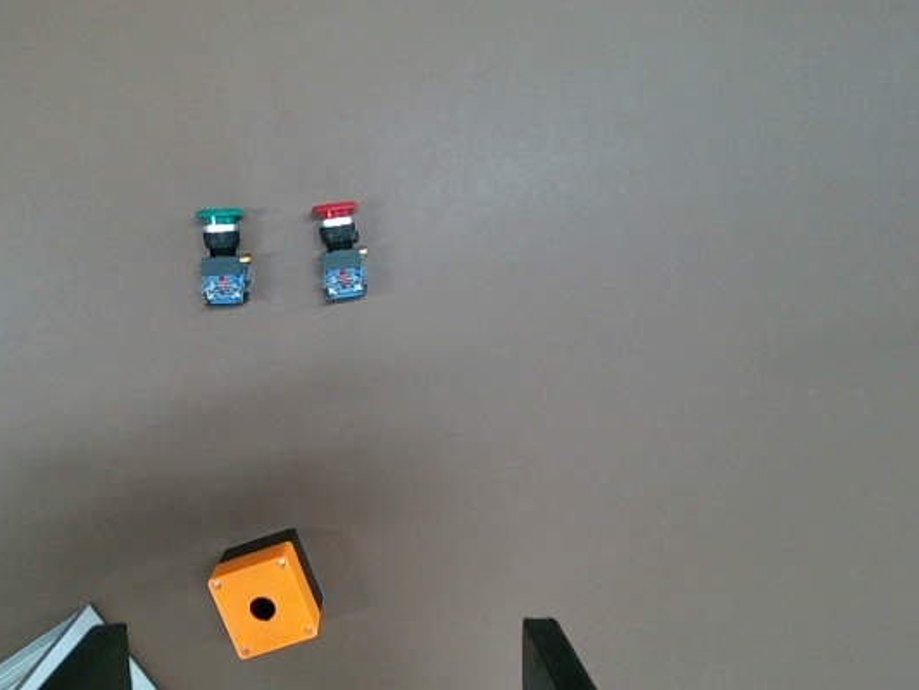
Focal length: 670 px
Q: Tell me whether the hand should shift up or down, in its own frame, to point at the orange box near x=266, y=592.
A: Move the gripper down.
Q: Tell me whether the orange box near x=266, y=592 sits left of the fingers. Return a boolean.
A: true
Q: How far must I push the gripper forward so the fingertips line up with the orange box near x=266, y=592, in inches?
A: I'd say 15.0in.
